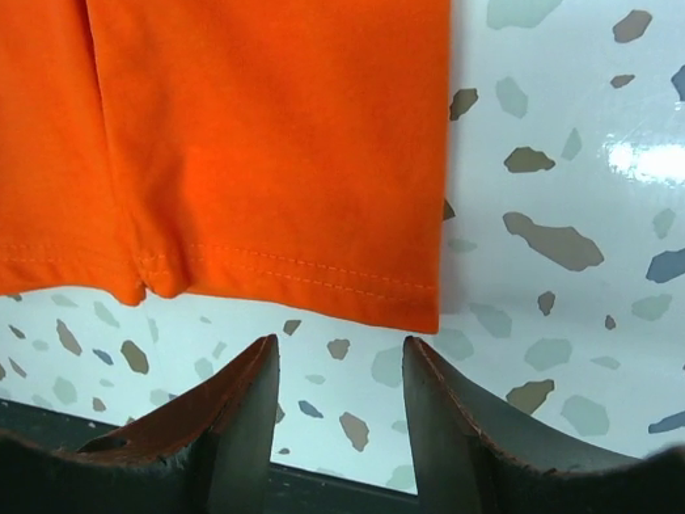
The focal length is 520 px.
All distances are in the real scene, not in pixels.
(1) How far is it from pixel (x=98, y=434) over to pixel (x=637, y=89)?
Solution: About 11.6 inches
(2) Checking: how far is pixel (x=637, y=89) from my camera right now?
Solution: About 5.2 inches
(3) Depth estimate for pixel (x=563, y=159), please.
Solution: About 5.7 inches
